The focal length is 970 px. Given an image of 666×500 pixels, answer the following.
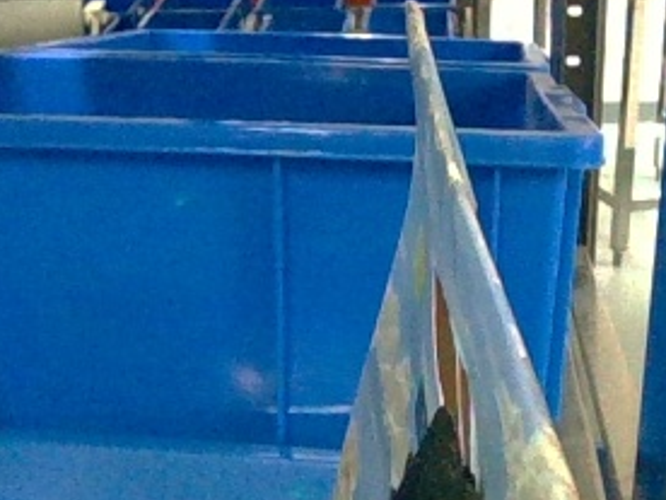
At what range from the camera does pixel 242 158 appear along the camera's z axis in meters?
0.436

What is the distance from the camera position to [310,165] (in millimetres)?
432

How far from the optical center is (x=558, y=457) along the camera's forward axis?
0.264 feet

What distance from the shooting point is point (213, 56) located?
30.56 inches

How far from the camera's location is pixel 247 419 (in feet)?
1.557

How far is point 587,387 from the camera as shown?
0.572 m

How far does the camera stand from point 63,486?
0.481m

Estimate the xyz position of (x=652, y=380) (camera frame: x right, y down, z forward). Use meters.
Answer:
(0.105, 0.043, 0.316)

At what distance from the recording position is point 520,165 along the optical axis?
425 mm

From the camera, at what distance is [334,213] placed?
436 millimetres

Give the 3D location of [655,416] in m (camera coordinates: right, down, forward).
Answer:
(0.105, 0.054, 0.312)

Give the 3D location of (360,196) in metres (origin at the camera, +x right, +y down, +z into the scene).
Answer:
(0.013, -0.024, 0.433)
